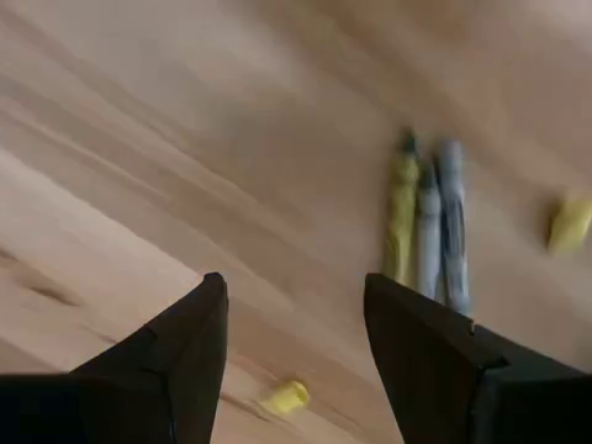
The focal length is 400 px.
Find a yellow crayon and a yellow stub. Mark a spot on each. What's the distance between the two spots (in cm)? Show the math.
Yellow crayon: at (406, 170), depth ≈ 16.4 cm
Yellow stub: at (570, 226), depth ≈ 16.5 cm
Gap in the image plane ≈ 7.3 cm
Depth gap = 16.5 - 16.4 = 0.1 cm
Straight-line distance = √(gap in the image plane² + depth gap²) = √(7.3² + 0.1²) = 7.3 cm
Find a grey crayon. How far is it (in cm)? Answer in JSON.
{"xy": [449, 156], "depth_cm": 16.0}
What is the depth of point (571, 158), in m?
0.158
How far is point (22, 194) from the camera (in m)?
0.180
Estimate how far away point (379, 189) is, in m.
0.168
